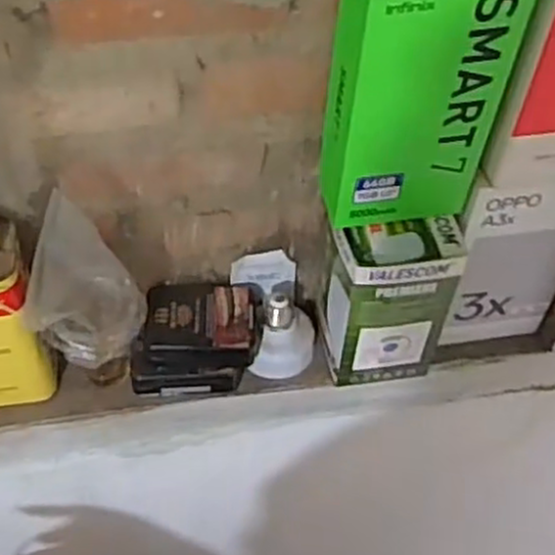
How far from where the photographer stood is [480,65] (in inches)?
18.67

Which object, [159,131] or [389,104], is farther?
[159,131]

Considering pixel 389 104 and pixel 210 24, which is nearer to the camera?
pixel 389 104

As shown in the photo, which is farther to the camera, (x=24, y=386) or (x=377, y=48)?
(x=24, y=386)

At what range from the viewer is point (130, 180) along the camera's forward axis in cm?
61.4

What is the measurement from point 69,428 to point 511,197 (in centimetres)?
40.0

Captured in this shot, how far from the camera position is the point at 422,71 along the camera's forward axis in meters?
0.466

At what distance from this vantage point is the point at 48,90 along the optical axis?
1.799 feet

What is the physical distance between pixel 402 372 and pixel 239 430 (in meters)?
0.158

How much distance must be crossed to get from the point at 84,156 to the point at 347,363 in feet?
0.883

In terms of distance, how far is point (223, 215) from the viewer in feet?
2.154

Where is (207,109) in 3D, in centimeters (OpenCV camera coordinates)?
(-5.4, -12.8, 58.4)

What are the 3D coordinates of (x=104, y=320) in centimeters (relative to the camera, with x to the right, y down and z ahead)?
(-13.4, 3.3, 57.5)

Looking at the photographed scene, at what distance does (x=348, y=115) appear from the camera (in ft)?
1.599

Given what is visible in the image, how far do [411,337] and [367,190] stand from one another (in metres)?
0.144

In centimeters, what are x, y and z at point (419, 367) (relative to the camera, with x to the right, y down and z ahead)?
(11.9, 7.7, 65.2)

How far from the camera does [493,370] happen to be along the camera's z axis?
694mm

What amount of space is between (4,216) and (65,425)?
19.4cm

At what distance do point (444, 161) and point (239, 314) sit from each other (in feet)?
0.675

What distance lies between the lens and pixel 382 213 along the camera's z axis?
0.560 m

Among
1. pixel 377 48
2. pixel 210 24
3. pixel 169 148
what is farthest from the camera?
pixel 169 148

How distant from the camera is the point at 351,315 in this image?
583 mm

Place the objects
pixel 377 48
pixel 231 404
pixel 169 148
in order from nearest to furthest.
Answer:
pixel 377 48 → pixel 169 148 → pixel 231 404
